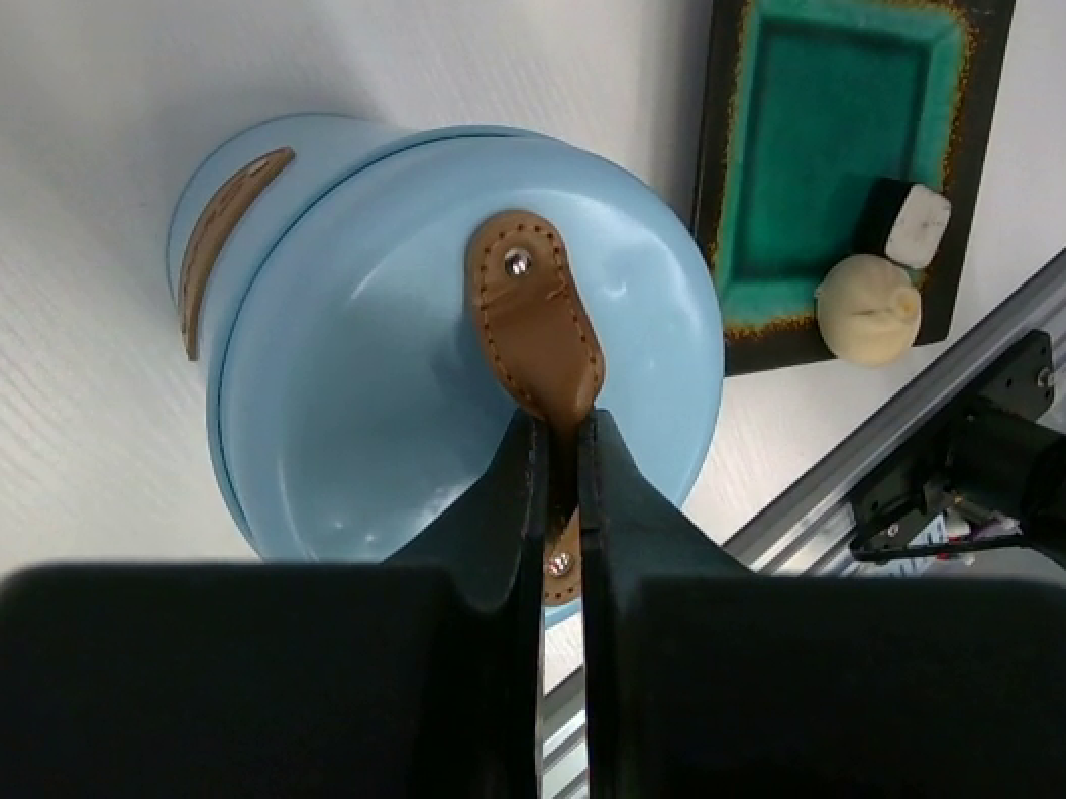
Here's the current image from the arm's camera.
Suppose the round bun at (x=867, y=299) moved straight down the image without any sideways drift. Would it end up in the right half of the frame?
Yes.
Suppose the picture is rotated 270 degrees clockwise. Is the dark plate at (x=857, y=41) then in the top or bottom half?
Top.
